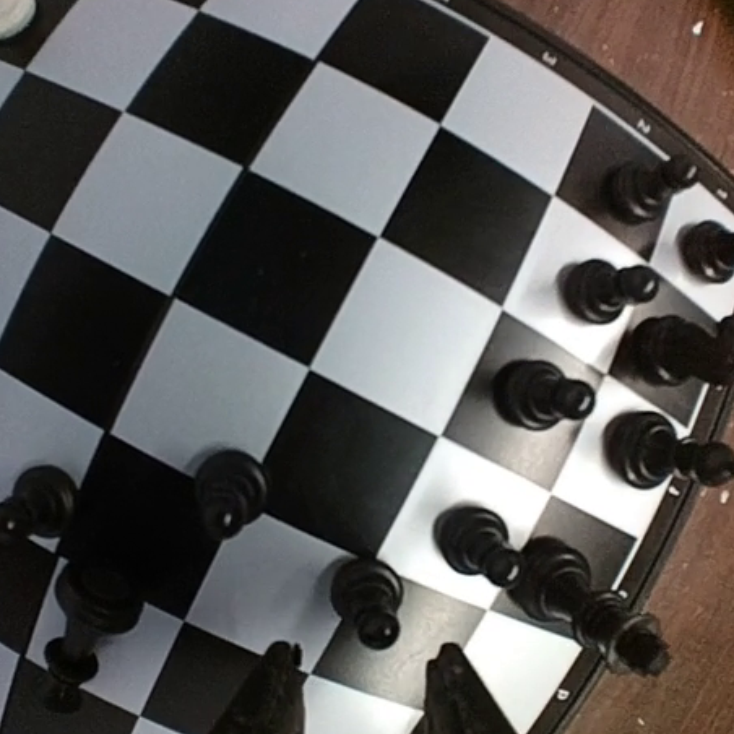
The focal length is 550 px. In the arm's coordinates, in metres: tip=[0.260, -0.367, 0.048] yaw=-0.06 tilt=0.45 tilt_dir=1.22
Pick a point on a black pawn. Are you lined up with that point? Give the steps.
Black pawn: at (367, 591)
Where the gripper would land: (351, 620)
Gap right in the picture ≈ 0.002 m
Gap up in the picture ≈ 0.010 m
Picture right, in the arm's axes = (cos(yaw), sin(yaw)) = (cos(-0.06), sin(-0.06)) = (0.998, -0.060)
Picture up, in the arm's axes = (-sin(yaw), cos(yaw)) = (0.060, 0.998)
Move = gap right × picture right + gap up × picture up = 0.002 × (0.998, -0.060) + 0.010 × (0.060, 0.998) = (0.003, 0.010) m
Target = tip + move = (0.260, -0.367) + (0.003, 0.010) = (0.263, -0.357) m
Distance to move = √(0.003² + 0.010²) = 0.010 m
Lined up (within 0.02 m)? 0.010 < 0.02, so yes
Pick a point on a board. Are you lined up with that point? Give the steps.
Board: at (267, 218)
Where the gripper would land: (351, 620)
Gap right in the picture ≈ -0.018 m
Gap up in the picture ≈ 0.087 m
Picture right, in the arm's axes = (cos(yaw), sin(yaw)) = (cos(-0.06), sin(-0.06)) = (0.998, -0.060)
Picture up, in the arm's axes = (-sin(yaw), cos(yaw)) = (0.060, 0.998)
Move = gap right × picture right + gap up × picture up = -0.018 × (0.998, -0.060) + 0.087 × (0.060, 0.998) = (-0.013, 0.088) m
Target = tip + move = (0.260, -0.367) + (-0.013, 0.088) = (0.247, -0.279) m
Distance to move = √((-0.013)² + 0.088²) = 0.089 m
Lined up (within 0.02 m)? 0.089 ≥ 0.02, so no
